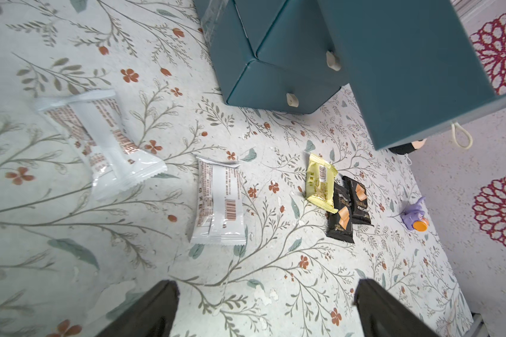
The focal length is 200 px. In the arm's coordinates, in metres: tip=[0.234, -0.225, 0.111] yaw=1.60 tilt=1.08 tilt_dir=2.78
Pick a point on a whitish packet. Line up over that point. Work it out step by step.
Whitish packet: at (84, 115)
Going straight down, the gripper lands at: (200, 290)
Gap right in the picture ≈ -0.114 m
Gap up in the picture ≈ 0.111 m
Picture right, in the arm's axes = (cos(yaw), sin(yaw)) = (cos(1.60), sin(1.60)) = (-0.029, 1.000)
Picture up, in the arm's axes = (-sin(yaw), cos(yaw)) = (-1.000, -0.029)
Move = gap right × picture right + gap up × picture up = -0.114 × (-0.029, 1.000) + 0.111 × (-1.000, -0.029) = (-0.108, -0.117) m
New position = tip + move = (0.234, -0.225) + (-0.108, -0.117) = (0.126, -0.342) m
Length of the move = √((-0.108)² + (-0.117)²) = 0.159 m
Lined up to begin with (within 0.02 m)? 0.159 ≥ 0.02, so no
